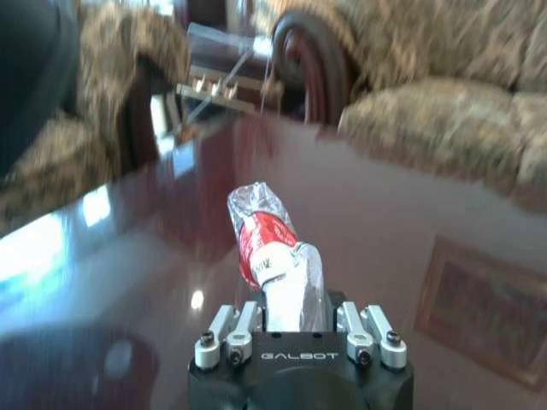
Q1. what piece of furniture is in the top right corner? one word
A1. sofa

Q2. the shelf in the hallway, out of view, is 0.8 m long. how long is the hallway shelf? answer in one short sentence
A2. the hallway shelf is 0.8 m long.

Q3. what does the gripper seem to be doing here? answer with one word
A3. grasping

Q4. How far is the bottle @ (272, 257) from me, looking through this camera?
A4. About 0.199 m

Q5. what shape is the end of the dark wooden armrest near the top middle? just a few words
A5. a curled scroll

